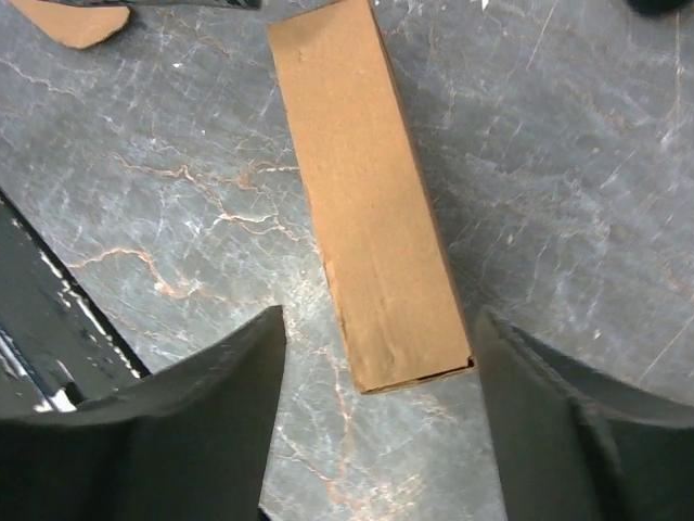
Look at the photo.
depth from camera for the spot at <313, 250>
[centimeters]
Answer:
30.6cm
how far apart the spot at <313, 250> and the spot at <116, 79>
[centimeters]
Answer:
20.7cm
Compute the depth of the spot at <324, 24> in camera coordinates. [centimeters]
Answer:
22.1cm
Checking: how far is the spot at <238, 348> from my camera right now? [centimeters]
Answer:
10.7cm
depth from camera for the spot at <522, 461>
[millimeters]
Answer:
96mm
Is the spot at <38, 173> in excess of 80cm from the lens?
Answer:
No
